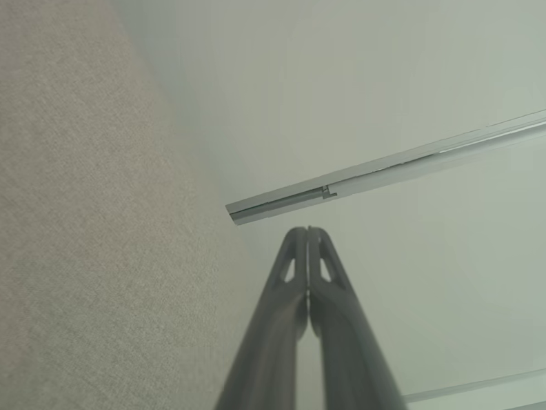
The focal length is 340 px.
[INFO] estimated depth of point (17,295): 6.6 inches
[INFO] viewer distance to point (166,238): 11.5 inches
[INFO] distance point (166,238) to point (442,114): 24.8 inches
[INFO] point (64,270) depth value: 7.7 inches
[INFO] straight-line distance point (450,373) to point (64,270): 53.5 inches
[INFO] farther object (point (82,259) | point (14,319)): point (82,259)
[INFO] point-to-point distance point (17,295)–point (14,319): 0.4 inches
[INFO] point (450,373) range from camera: 45.4 inches
